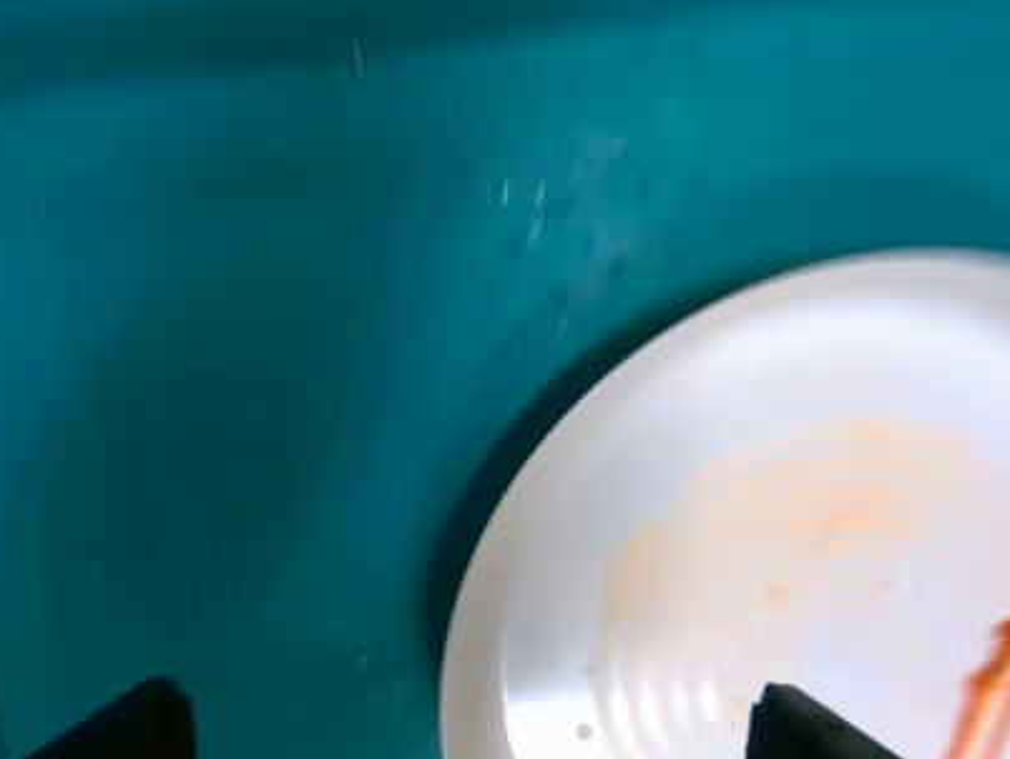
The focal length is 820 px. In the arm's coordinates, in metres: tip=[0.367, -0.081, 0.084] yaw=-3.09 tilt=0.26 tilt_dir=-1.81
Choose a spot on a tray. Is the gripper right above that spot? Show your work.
Tray: pixel (212, 250)
Going straight down, the gripper lands at: (437, 499)
Gap right in the image ~ -0.047 m
Gap up in the image ~ 0.054 m
Image right, in the arm's axes = (cos(yaw), sin(yaw)) = (cos(-3.09), sin(-3.09)) = (-0.999, -0.052)
Image up, in the arm's axes = (-sin(yaw), cos(yaw)) = (0.052, -0.999)
Move = gap right * image right + gap up * image up = -0.047 * (-0.999, -0.052) + 0.054 * (0.052, -0.999) = (0.050, -0.052) m
Target = tip + move = (0.367, -0.081) + (0.050, -0.052) = (0.417, -0.133) m
Distance to move = sqrt(0.050**2 + (-0.052)**2) = 0.072 m
Lined up (within 0.02 m)? 0.072 >= 0.02, so no
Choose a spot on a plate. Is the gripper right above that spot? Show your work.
Plate: pixel (915, 458)
Going straight down, the gripper lands at: (437, 499)
Gap right in the image ~ 0.113 m
Gap up in the image ~ 0.008 m
Image right, in the arm's axes = (cos(yaw), sin(yaw)) = (cos(-3.09), sin(-3.09)) = (-0.999, -0.052)
Image up, in the arm's axes = (-sin(yaw), cos(yaw)) = (0.052, -0.999)
Move = gap right * image right + gap up * image up = 0.113 * (-0.999, -0.052) + 0.008 * (0.052, -0.999) = (-0.112, -0.014) m
Target = tip + move = (0.367, -0.081) + (-0.112, -0.014) = (0.255, -0.095) m
Distance to move = sqrt((-0.112)**2 + (-0.014)**2) = 0.113 m
Lined up (within 0.02 m)? 0.113 >= 0.02, so no
